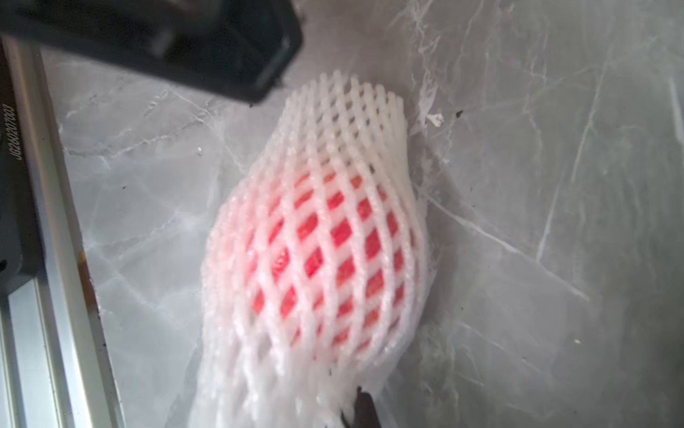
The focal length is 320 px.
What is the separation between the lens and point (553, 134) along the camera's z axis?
13.2 centimetres

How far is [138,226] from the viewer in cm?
17.9

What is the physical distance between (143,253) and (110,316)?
0.03 metres

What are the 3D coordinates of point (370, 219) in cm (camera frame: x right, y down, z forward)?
(0.9, 0.2, 9.7)

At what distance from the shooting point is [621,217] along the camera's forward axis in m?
0.12

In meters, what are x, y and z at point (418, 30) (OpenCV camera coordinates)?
(0.039, -0.086, 0.163)

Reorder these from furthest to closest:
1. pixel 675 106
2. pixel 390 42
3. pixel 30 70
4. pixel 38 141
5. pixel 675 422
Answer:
pixel 30 70 > pixel 38 141 > pixel 390 42 > pixel 675 106 > pixel 675 422

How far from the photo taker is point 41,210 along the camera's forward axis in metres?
0.20

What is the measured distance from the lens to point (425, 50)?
6.25 inches

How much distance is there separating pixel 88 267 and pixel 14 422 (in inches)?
3.34

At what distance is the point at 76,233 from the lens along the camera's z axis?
0.19 metres

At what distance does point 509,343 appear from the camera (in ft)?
0.39

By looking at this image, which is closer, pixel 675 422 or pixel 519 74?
pixel 675 422

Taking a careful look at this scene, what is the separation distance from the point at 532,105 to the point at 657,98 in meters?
0.05

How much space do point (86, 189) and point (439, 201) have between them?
0.671ft

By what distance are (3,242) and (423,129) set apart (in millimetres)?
247

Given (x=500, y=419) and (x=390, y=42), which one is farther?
(x=390, y=42)

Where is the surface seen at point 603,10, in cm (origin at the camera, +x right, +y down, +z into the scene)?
(11.7, -8.4, 14.0)

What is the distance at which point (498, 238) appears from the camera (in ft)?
0.42

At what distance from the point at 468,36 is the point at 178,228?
17.2 centimetres

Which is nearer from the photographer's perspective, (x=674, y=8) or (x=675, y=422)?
(x=675, y=422)

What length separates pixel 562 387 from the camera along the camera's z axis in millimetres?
109

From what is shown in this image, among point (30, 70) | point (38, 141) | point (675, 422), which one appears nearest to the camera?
point (675, 422)
